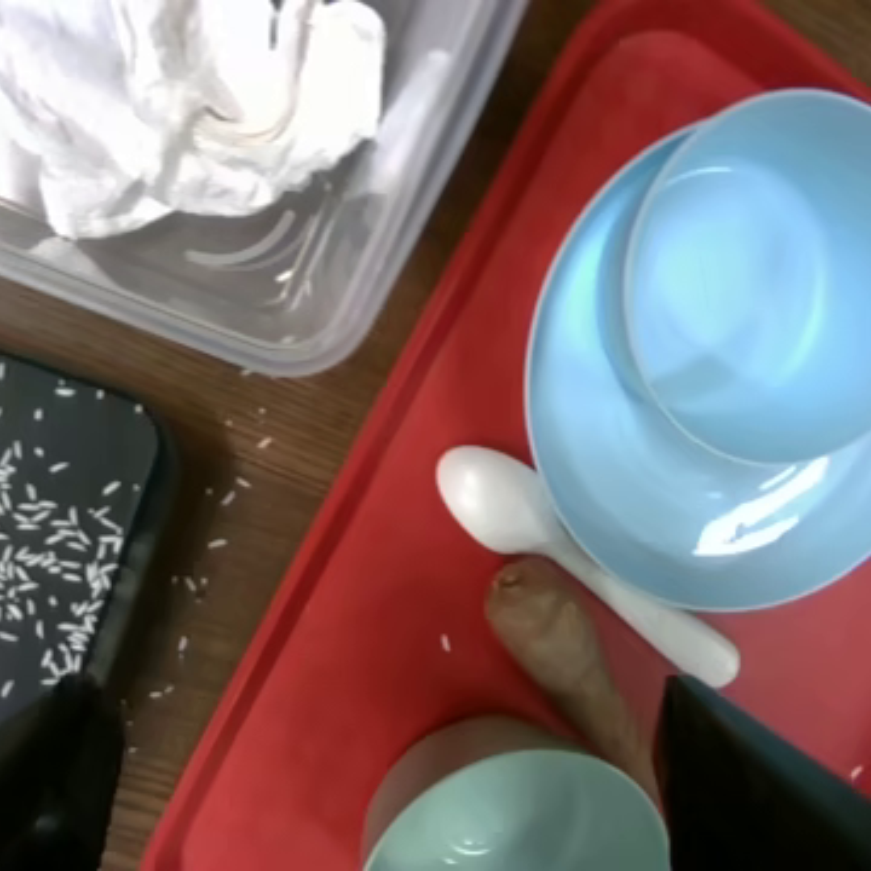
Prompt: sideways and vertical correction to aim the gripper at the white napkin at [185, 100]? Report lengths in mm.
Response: left by 58 mm / up by 60 mm

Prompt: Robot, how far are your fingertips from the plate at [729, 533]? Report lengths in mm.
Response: 261 mm

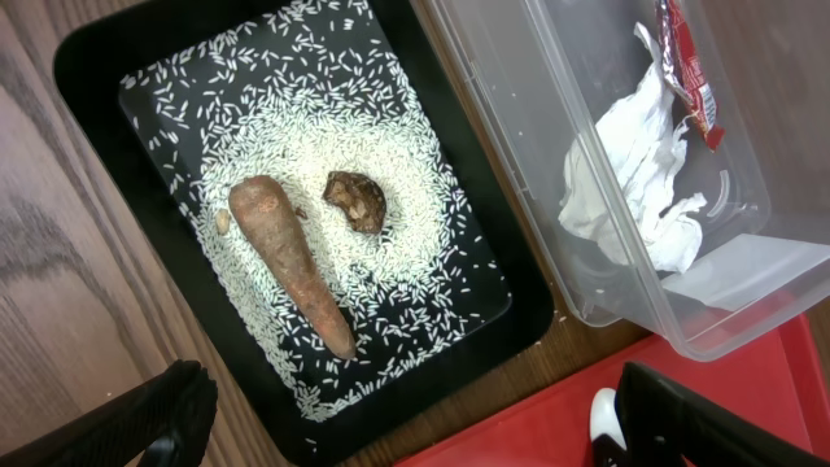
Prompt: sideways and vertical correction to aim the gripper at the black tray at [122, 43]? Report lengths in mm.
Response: left by 160 mm / up by 66 mm

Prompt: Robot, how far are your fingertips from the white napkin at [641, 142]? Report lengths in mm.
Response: 274 mm

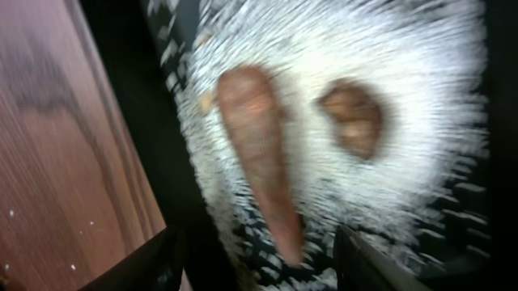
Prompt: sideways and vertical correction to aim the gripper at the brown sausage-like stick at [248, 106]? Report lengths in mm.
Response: left by 4 mm / up by 35 mm

